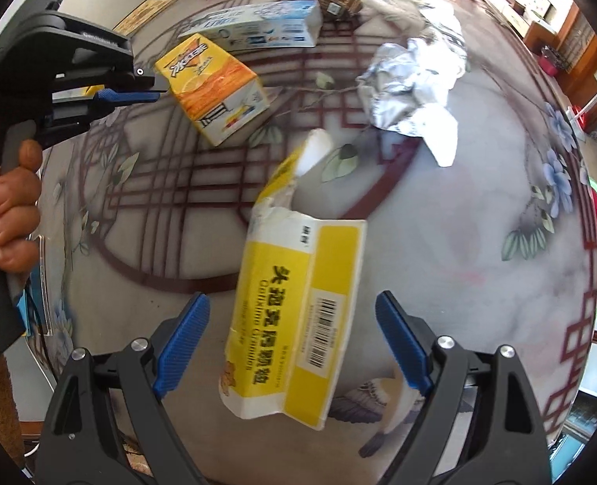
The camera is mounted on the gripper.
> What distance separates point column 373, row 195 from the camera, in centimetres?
Roughly 14.8 cm.
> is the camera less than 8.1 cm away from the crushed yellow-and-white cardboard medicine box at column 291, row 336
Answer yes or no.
No.
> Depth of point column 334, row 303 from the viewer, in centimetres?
Roughly 11.3 cm.
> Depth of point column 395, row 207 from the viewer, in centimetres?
Roughly 14.5 cm.
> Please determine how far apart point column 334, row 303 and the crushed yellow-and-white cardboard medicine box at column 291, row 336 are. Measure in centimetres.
Roughly 2.9 cm.
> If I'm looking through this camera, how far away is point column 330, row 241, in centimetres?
Roughly 12.0 cm.
